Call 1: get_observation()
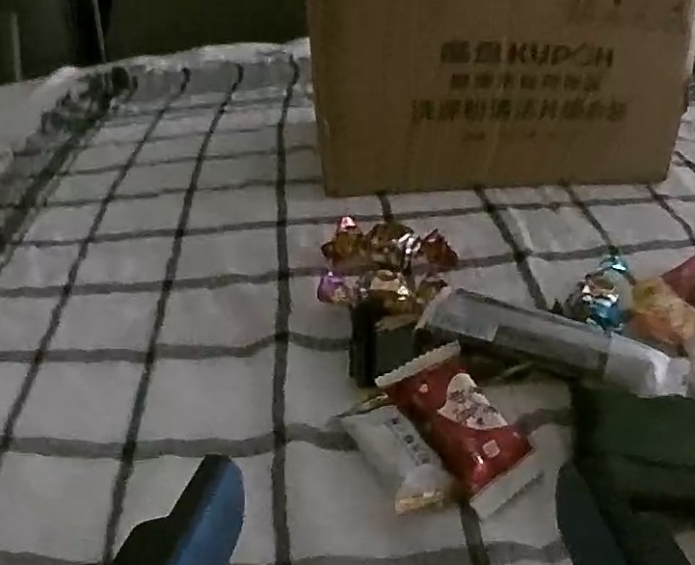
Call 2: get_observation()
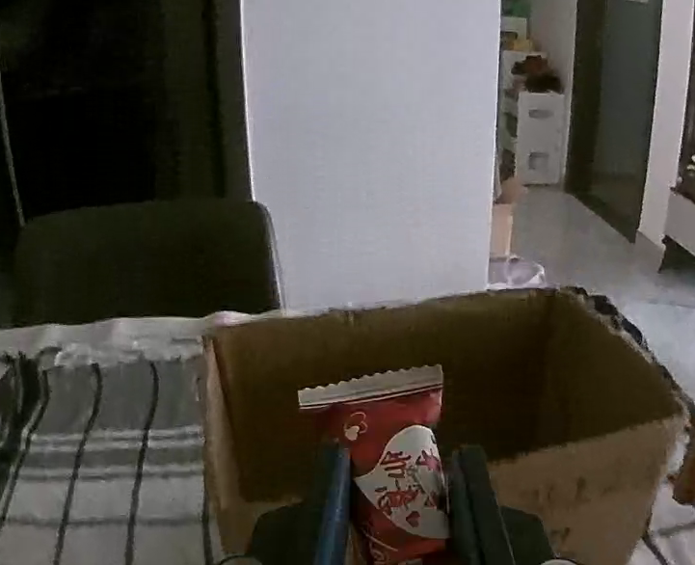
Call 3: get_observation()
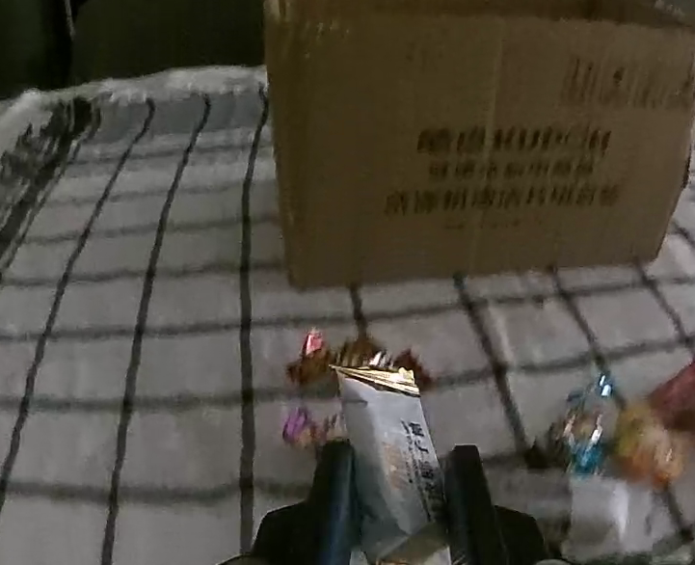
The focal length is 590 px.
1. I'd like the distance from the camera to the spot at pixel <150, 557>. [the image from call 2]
~36.9 cm
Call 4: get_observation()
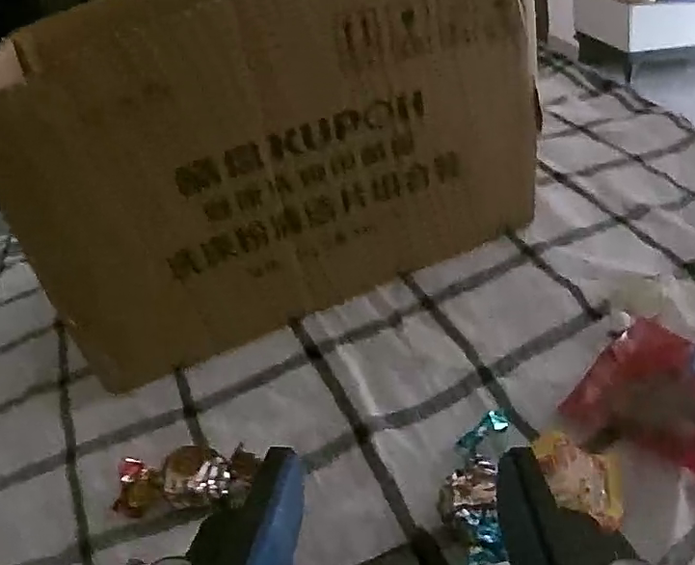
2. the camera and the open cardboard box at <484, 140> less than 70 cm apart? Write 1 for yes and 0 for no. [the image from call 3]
1
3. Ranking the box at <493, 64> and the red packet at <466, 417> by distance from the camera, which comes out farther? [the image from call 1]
the box
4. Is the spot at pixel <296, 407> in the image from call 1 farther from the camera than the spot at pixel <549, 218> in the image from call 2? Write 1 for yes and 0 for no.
0
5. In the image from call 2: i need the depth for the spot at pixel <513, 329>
~38.4 cm
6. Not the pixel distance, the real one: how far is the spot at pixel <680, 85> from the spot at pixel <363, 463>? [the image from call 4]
~252.0 cm
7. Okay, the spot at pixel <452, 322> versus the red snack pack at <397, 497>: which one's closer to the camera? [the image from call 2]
the red snack pack at <397, 497>
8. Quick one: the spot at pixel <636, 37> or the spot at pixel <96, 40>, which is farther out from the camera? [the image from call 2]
the spot at pixel <636, 37>
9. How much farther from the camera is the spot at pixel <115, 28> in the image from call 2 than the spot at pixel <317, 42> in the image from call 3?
113.5 cm
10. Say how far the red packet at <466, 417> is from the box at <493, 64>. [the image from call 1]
~20.6 cm
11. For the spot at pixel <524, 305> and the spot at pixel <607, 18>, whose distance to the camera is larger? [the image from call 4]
the spot at pixel <607, 18>
